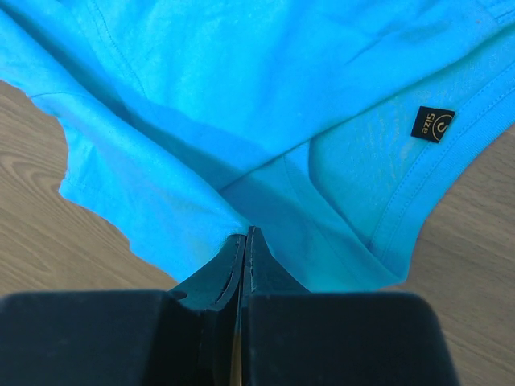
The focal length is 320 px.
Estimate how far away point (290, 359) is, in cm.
2.9
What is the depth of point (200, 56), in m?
0.185
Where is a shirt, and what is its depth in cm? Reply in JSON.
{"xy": [241, 88], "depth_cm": 18.2}
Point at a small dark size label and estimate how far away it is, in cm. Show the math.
Location: (432, 125)
Opposite edges: (427, 140), (437, 108)
Apparent size = √((437 - 427)² + (140 - 108)²) = 34 px
Real size ≈ 1.6 cm
Distance = focal length · real size / apparent size = 320 · 1.6 / 34 = 15.1 cm
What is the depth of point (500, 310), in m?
0.176
